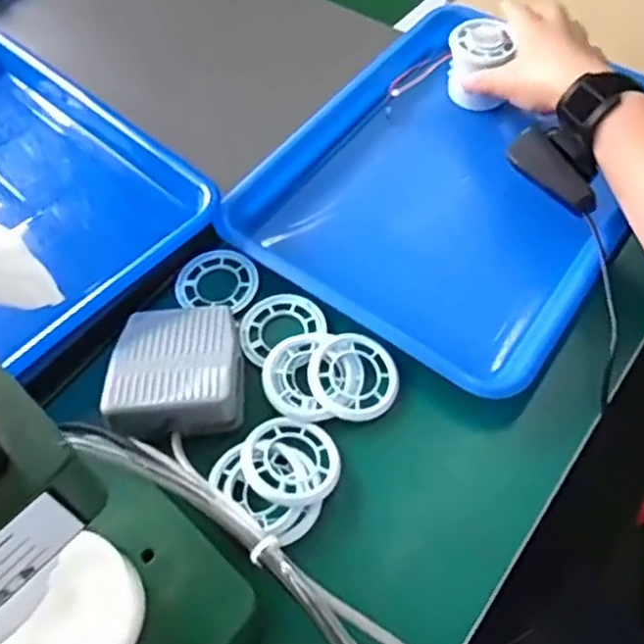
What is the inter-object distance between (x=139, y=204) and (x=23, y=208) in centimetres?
8.3

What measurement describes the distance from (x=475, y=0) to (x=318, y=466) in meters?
0.502

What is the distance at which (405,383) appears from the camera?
1.455 feet

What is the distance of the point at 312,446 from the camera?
1.380 ft

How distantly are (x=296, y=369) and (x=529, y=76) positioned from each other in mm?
265

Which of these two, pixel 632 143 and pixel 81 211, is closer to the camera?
pixel 632 143

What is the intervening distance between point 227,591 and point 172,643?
3.2 cm

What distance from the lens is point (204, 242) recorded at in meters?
0.512

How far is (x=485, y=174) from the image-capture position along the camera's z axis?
1.883 feet

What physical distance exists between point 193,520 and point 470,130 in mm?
390

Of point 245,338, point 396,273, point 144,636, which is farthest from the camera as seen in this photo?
point 396,273

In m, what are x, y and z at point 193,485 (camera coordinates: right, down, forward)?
(-0.067, 0.085, 0.378)

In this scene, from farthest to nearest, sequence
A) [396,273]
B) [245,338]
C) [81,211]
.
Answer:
[396,273]
[81,211]
[245,338]

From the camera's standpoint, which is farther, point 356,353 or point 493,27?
point 493,27

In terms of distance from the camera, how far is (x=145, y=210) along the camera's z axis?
510mm

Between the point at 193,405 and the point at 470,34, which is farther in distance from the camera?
the point at 470,34

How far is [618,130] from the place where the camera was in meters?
0.414

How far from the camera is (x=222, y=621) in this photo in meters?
0.342

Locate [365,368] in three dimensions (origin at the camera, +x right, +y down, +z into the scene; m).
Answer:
(0.028, 0.028, 0.446)

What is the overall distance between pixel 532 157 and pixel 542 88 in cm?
4.9

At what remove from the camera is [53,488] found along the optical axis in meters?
0.173

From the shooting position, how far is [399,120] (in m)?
0.577

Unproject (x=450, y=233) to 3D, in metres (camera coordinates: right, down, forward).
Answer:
(0.111, -0.077, 0.580)
